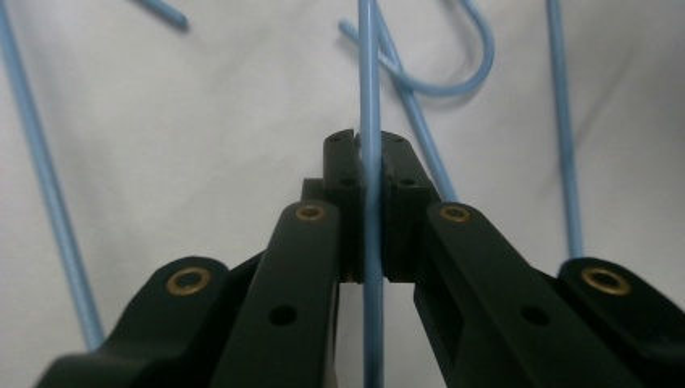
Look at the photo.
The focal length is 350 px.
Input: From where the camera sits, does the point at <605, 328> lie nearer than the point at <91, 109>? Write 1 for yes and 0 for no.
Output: 1
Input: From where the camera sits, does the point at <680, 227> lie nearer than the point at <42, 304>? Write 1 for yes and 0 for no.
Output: 0
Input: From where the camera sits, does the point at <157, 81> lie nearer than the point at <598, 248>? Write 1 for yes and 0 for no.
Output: 1
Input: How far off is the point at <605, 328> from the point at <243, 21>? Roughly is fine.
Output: 14 cm
